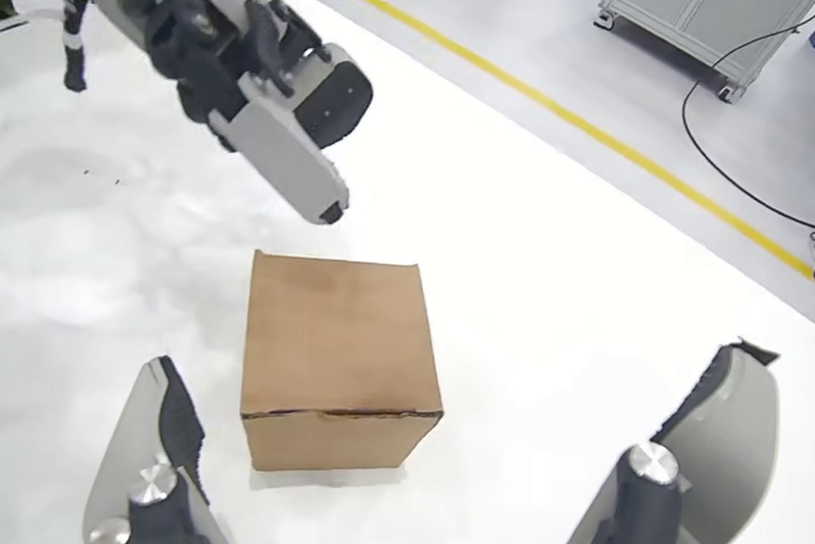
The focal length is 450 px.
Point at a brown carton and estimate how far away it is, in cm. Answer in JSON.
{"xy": [339, 373], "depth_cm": 19.0}
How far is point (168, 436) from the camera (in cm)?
9.6
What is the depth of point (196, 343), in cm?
27.7
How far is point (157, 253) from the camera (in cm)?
29.9
